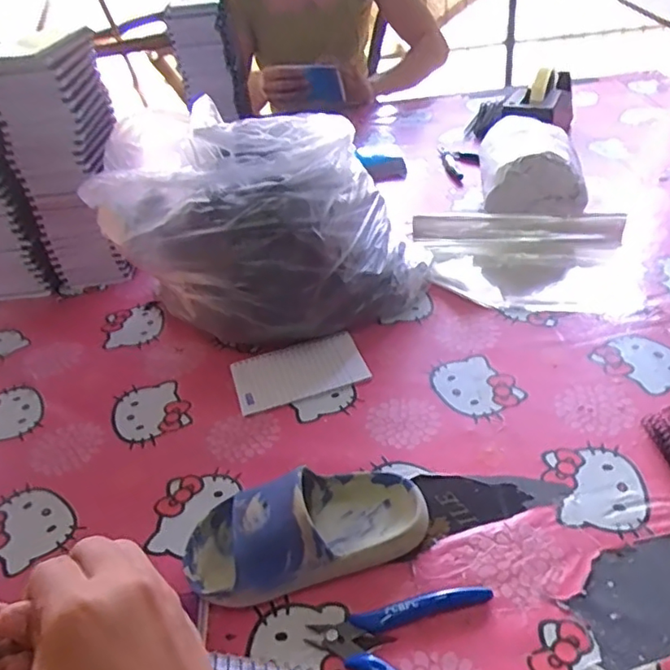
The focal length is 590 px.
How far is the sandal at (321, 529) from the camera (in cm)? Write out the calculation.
Opposite edges: (184, 572), (422, 493)
Actual span ≈ 18.5 cm
Span in pixels = √((422 - 184)² + (572 - 493)²) = 251 px
Depth = focal length · actual span / span in pixels = 590 · 18.5 / 251 = 43.5 cm
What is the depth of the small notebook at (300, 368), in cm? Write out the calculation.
Opposite edges: (236, 391), (361, 354)
Actual span ≈ 13.4 cm
Span in pixels = √((361 - 236)² + (391 - 354)²) = 130 px
Depth = focal length · actual span / span in pixels = 590 · 13.4 / 130 = 60.8 cm
